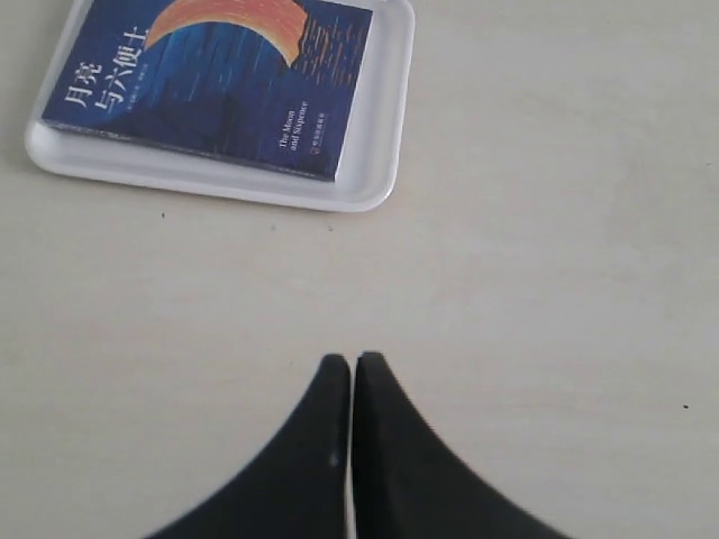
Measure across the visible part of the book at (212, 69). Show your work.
Actual size ≈ 20.9 cm
Edge pixels: (74, 43), (353, 96)
Apparent size = sqrt((353 - 74)^2 + (96 - 43)^2) = 284 px
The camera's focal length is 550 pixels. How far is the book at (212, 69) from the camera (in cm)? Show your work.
Distance from the camera = focal length * actual size / apparent size = 550 * 20.9 / 284 = 40.5 cm
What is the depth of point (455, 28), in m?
0.441
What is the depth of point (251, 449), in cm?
33.2
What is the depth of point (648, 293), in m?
0.369
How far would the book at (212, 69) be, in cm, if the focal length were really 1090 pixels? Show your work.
Distance from the camera = focal length * actual size / apparent size = 1090 * 20.9 / 284 = 80.2 cm
